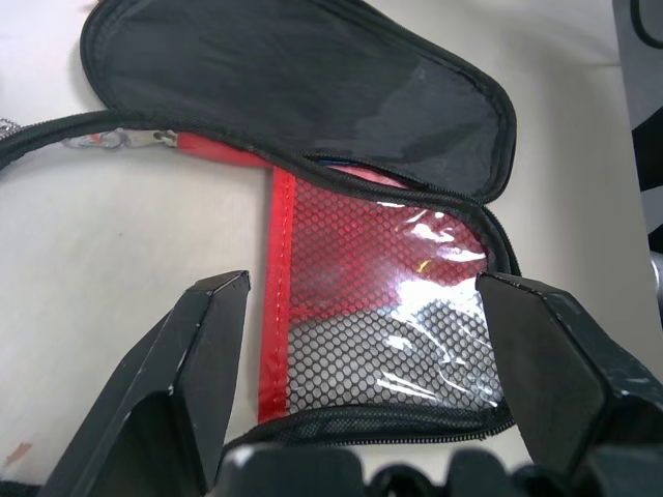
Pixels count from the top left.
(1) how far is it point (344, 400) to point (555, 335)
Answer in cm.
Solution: 10.0cm
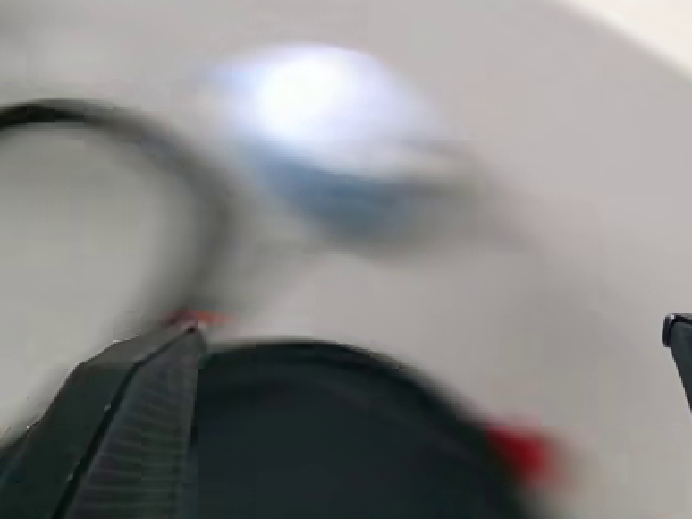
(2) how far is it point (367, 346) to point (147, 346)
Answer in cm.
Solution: 16.6cm
